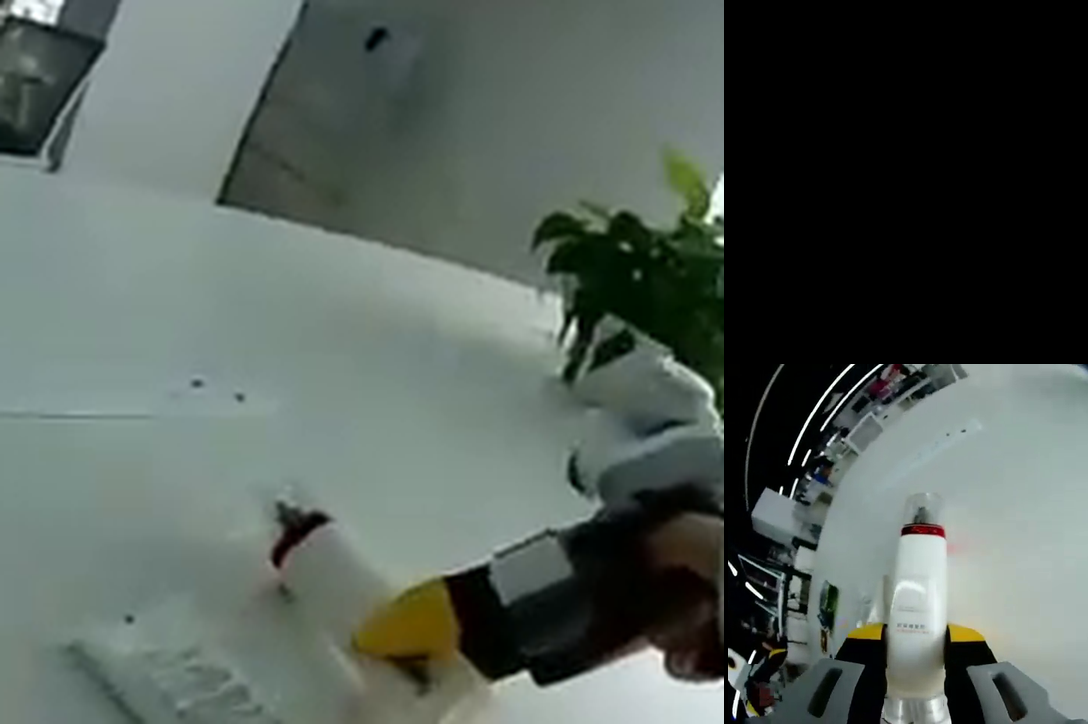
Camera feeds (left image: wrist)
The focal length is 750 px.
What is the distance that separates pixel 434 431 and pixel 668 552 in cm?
38.4

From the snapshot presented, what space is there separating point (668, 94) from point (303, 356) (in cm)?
235.9

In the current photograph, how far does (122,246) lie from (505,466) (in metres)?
0.46

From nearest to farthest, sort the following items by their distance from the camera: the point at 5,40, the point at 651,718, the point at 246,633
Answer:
the point at 246,633, the point at 651,718, the point at 5,40

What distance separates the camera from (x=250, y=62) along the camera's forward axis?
2.92 metres

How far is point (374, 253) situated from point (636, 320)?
0.51 m

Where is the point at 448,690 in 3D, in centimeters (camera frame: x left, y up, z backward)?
(-3.6, -13.5, -28.7)

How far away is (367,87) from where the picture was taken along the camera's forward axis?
3372 millimetres

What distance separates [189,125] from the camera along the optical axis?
2.93 metres

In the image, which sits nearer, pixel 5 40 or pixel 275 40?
pixel 5 40

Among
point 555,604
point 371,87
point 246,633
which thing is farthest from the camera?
point 371,87

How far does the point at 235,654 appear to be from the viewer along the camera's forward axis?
1.017 ft

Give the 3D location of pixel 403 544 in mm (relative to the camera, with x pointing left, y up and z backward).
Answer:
(-26, -115, -462)

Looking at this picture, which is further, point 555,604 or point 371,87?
point 371,87

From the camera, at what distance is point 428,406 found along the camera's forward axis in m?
0.71

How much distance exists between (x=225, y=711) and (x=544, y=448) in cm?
54.1

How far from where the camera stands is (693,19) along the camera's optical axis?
2.42 m

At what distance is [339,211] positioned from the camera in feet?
11.54

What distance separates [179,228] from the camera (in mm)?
924

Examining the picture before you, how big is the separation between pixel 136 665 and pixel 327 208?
3.39 m

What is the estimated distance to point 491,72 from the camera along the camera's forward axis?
9.862ft

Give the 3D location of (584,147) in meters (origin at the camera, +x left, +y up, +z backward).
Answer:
(-0.833, 0.840, -2.703)

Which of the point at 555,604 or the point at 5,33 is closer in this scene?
the point at 555,604
